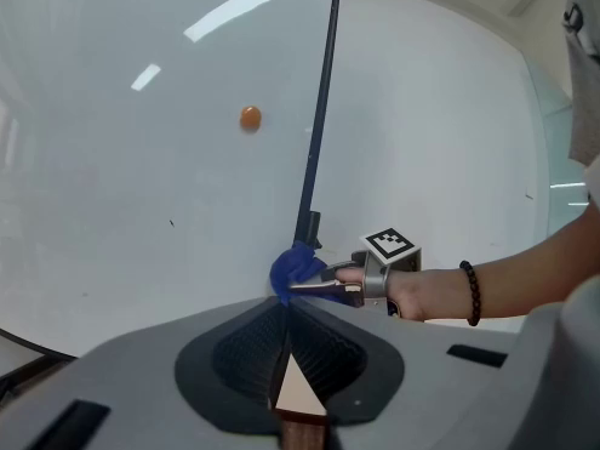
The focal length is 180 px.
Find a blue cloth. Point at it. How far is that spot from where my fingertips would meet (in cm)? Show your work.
Where the fingertips would meet: pixel (304, 291), depth ≈ 11.0 cm
Blue cloth: pixel (297, 263), depth ≈ 27.6 cm
Forward = object depth - fingertip depth = 27.6 - 11.0 = 16.6 cm
Right of the fingertips ≈ 0.1 cm
Down from the fingertips ≈ 3.4 cm
Distance = √(forward² + right² + down²) = √(16.6² + 0.1² + 3.4²) = 16.9 cm
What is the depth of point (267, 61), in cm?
25.0
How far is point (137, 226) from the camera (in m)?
0.194
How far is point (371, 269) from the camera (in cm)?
22.4
